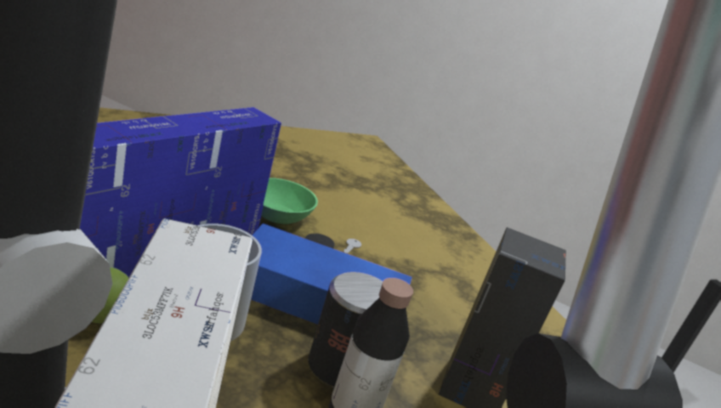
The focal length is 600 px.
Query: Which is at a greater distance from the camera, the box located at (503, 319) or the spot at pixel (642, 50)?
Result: The spot at pixel (642, 50).
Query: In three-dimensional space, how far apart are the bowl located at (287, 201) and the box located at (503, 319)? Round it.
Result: 0.47 metres or so.
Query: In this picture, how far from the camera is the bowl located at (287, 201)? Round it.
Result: Roughly 0.99 metres from the viewpoint.
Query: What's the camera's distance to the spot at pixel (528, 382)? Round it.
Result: It's roughly 0.45 metres from the lens.
